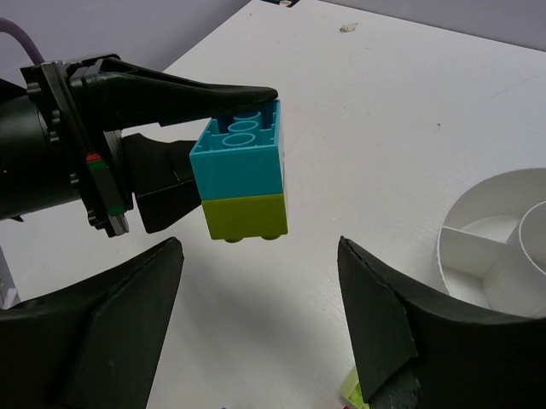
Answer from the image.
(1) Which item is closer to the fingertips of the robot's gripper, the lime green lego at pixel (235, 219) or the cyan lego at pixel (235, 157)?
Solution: The lime green lego
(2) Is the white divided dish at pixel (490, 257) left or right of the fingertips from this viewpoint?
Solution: Right
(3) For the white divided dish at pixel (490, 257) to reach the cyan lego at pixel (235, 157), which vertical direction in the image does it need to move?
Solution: Up
